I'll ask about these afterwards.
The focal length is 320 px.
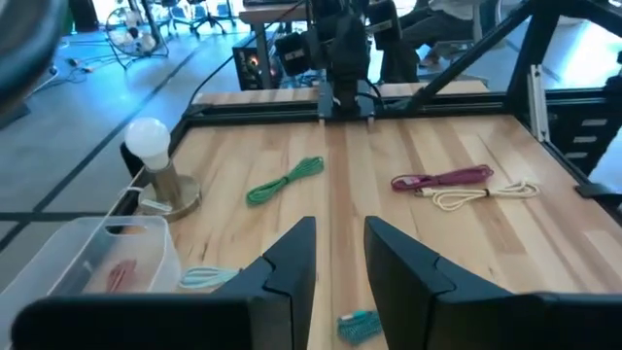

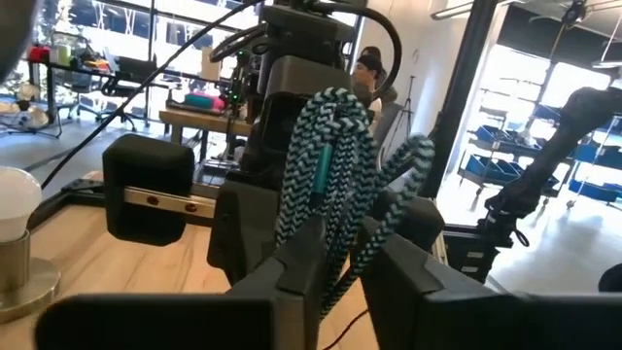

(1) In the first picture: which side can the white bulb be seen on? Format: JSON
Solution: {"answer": "left"}
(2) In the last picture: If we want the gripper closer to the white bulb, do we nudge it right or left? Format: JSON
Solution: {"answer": "left"}
